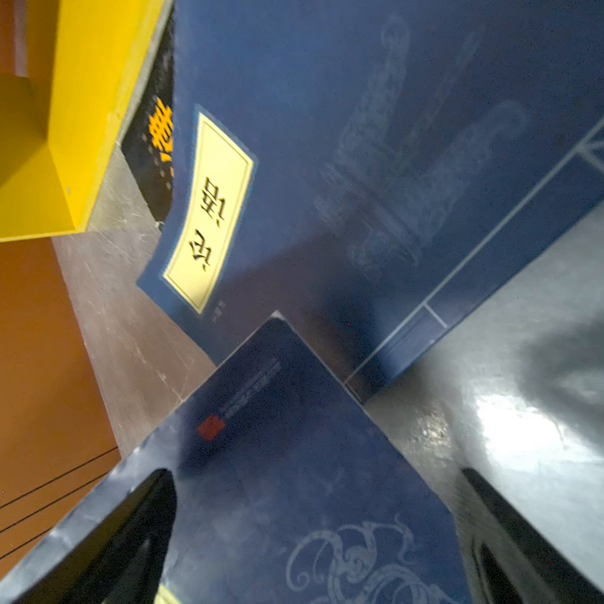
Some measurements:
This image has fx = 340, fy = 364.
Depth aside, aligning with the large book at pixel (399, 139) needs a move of 2.4 centimeters to the right and 8.1 centimeters up.
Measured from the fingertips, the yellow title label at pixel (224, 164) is 11.1 centimeters away.
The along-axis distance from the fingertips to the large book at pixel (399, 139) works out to 3.4 centimeters.
